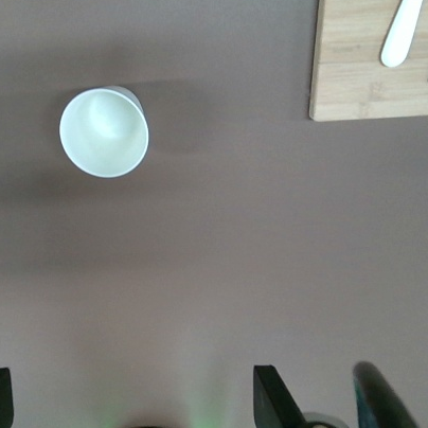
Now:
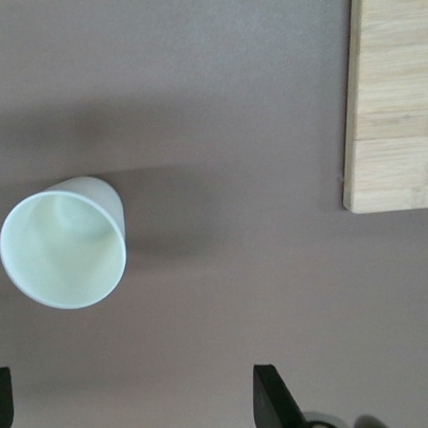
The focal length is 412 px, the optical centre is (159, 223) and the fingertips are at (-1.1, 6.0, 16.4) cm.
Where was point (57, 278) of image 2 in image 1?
[96, 157]
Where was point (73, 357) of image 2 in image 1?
[100, 231]
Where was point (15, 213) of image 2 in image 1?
[70, 105]
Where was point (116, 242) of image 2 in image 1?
[139, 133]
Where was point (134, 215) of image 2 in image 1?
[151, 116]
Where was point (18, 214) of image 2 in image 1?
[72, 107]
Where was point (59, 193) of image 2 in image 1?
[102, 90]
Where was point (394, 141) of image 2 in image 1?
[348, 65]
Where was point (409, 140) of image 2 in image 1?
[359, 64]
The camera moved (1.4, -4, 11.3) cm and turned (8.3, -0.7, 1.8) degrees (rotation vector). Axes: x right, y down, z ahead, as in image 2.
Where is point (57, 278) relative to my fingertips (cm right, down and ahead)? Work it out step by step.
Same point in image 1: (96, 157)
Lens distortion: small
With the camera's turn undone = (96, 157) rotated by (-8.3, 0.7, -1.8) degrees = (101, 219)
Shift in y = 219 - 278 = -59 px
Pixels from centre = 219 - 223 = -4 px
Depth = (focal length · move down - pixels from centre · move ahead) / shift = (412 · (-4) - (-4) · 11.3) / (-59) = (-1648 - (-45.2)) / (-59) = -1602.8 / (-59) = 27.2 cm
Right of the camera = (x - centre x) · depth / focal length = (57 - 159) · 27.2 / 412 = -6.7 cm
Down from the camera = (y - centre y) · depth / focal length = (278 - 223) · 27.2 / 412 = 3.6 cm
Offset = (right, down, depth) - fingertips = (-6.7, 3.6, 27.2) - (-1.1, 6.0, 16.4) = (-5.6, -2.4, 10.8) cm
Between the fingers? no
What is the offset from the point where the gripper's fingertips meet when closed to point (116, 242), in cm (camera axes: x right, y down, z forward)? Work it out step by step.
Same point in image 1: (139, 133)
Lens distortion: small
With the camera's turn undone = (139, 133) rotated by (-8.3, 0.7, -1.8) degrees = (143, 195)
Shift in y = 195 - 242 = -47 px
Pixels from centre = 195 - 223 = -28 px
Depth = (focal length · move down - pixels from centre · move ahead) / shift = (412 · (-4) - (-28) · 11.3) / (-47) = (-1648 - (-316.4)) / (-47) = -1331.6 / (-47) = 28.3 cm
Right of the camera = (x - centre x) · depth / focal length = (116 - 159) · 28.3 / 412 = -3.0 cm
Down from the camera = (y - centre y) · depth / focal length = (242 - 223) · 28.3 / 412 = 1.3 cm
Offset = (right, down, depth) - fingertips = (-3.0, 1.3, 28.3) - (-1.1, 6.0, 16.4) = (-1.9, -4.7, 11.9) cm
Between the fingers? no
